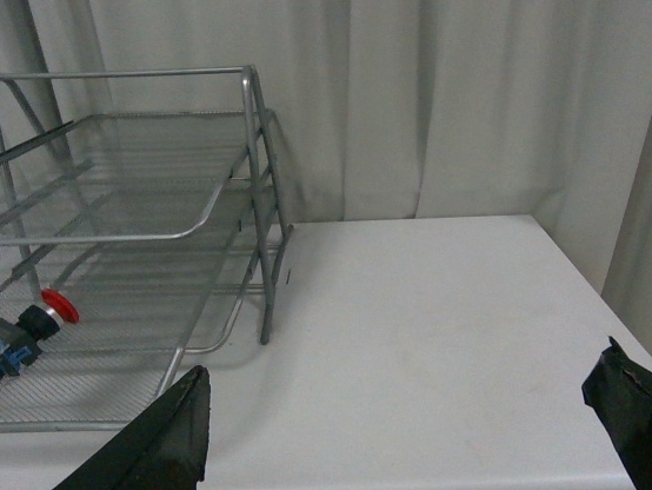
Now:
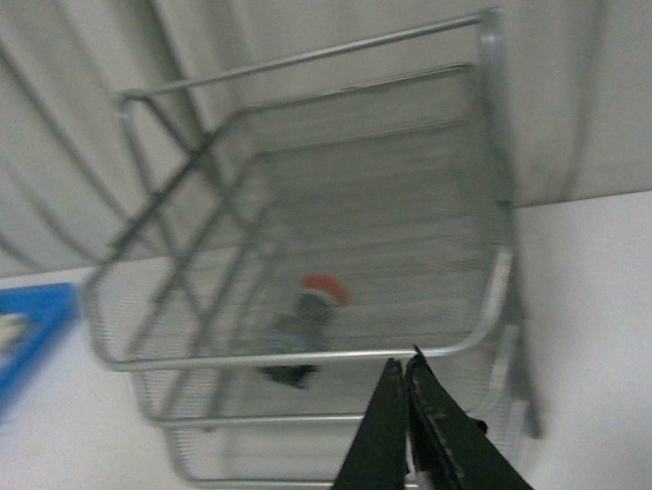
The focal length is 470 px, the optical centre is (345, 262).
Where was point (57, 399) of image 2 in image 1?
out of view
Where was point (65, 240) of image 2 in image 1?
out of view
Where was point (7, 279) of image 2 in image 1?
out of view
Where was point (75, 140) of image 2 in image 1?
out of view
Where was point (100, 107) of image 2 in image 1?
out of view
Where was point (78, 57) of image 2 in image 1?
out of view
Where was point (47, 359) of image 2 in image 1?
out of view
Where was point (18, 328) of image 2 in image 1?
out of view
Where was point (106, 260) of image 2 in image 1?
out of view
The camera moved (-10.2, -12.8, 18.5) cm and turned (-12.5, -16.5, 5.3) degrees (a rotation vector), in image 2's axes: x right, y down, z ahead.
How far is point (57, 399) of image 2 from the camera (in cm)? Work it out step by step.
Same point in image 1: out of view, so can't triangulate
Depth by eye ~ 49.0 cm
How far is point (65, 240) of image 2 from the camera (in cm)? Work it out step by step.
Same point in image 1: out of view, so can't triangulate
Depth by eye ~ 67.2 cm
